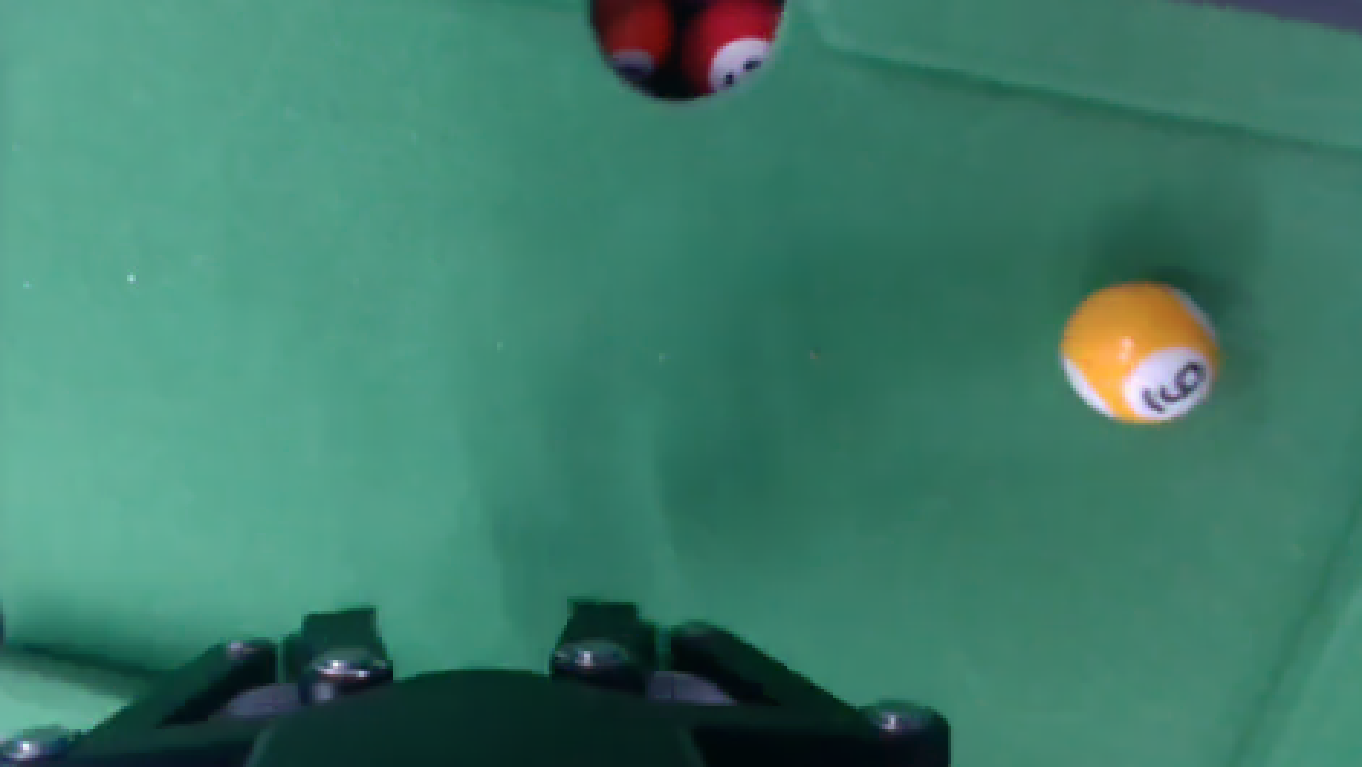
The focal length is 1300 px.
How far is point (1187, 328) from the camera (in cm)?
22.7
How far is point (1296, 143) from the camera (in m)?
0.234
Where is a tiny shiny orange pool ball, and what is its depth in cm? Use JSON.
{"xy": [1137, 354], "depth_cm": 22.7}
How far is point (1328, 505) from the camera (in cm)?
25.6
